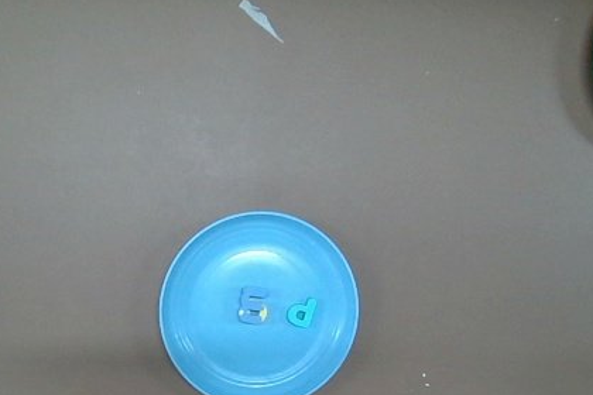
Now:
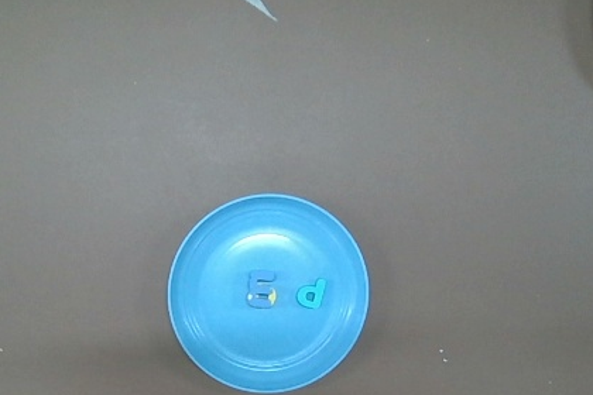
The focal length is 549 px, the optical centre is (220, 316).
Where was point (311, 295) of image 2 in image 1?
[301, 314]
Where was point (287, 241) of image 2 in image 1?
[280, 260]
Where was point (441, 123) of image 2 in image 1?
[435, 154]
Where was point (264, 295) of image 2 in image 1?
[255, 311]
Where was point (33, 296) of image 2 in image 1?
[21, 300]
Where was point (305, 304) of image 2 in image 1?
[295, 322]
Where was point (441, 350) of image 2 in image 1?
[424, 374]
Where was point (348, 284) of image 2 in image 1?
[338, 305]
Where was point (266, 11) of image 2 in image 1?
[273, 33]
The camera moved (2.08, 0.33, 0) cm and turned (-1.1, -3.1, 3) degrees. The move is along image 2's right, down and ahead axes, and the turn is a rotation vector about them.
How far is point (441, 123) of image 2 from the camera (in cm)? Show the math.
In image 1: (435, 154)
Lens distortion: small
Corrected for the turn = (435, 154) rotated by (1.1, 3.1, -3) degrees = (462, 126)
Shift in x = 462 - 441 = 21 px
Pixels from centre = 462 - 220 = 242 px
Depth = (focal length * move right - pixels from centre * move ahead) / shift = (549 * 2.08 - 242 * 0) / 21 = (1141.92 - 0) / 21 = 1141.92 / 21 = 54.4 cm
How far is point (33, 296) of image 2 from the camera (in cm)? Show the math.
In image 1: (21, 300)
Lens distortion: small
Corrected for the turn = (21, 300) rotated by (1.1, 3.1, -3) degrees = (53, 299)
Shift in x = 53 - 33 = 20 px
Pixels from centre = 53 - 220 = -167 px
Depth = (focal length * move right - pixels from centre * move ahead) / shift = (549 * 2.08 - (-167) * 0) / 20 = (1141.92 - 0) / 20 = 1141.92 / 20 = 57.1 cm
